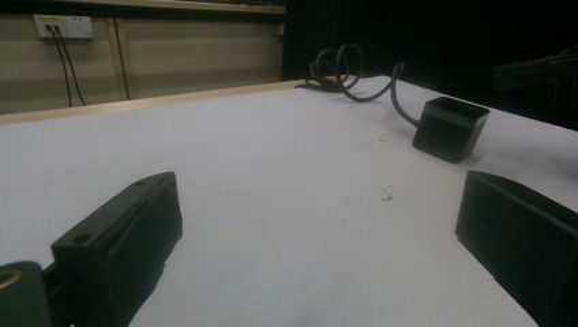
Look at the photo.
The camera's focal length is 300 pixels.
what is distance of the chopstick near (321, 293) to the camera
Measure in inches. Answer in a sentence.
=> I can't tell, because I don't see any chopstick.
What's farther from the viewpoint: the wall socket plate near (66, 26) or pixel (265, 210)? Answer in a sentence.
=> I'd go with the wall socket plate near (66, 26).
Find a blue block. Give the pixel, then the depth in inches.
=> I don't see a blue block.
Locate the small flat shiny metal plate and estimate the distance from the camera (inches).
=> This image doesn't seem to have a small flat shiny metal plate in it.
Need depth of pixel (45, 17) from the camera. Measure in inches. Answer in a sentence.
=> It's about 41.8 in away.
